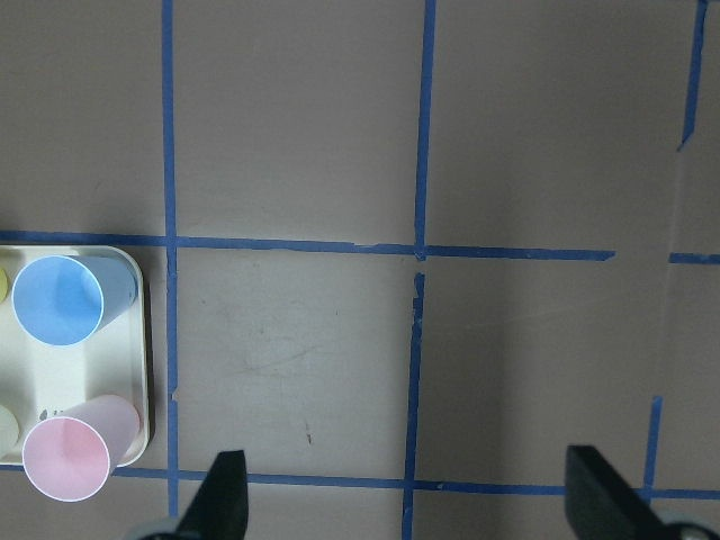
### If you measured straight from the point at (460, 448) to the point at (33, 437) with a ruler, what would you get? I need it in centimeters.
39.1 cm

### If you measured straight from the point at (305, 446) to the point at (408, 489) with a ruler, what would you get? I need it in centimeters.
11.5 cm

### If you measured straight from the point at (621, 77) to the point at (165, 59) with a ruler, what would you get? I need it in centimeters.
41.9 cm

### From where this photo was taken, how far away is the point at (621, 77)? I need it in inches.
18.7 in

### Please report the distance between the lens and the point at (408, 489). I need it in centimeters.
53.3 cm

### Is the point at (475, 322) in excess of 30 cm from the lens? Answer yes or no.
yes

